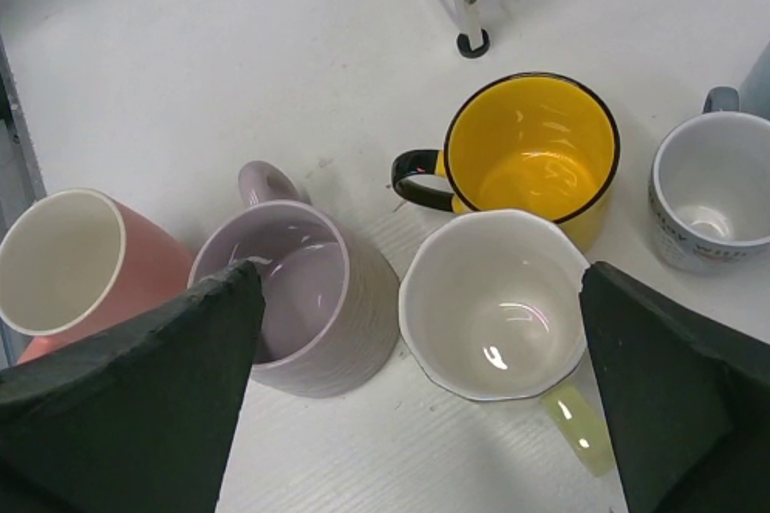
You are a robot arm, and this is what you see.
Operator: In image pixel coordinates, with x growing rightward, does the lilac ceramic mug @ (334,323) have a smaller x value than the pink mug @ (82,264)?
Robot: no
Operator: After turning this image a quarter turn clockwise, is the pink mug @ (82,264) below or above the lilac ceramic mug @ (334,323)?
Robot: above
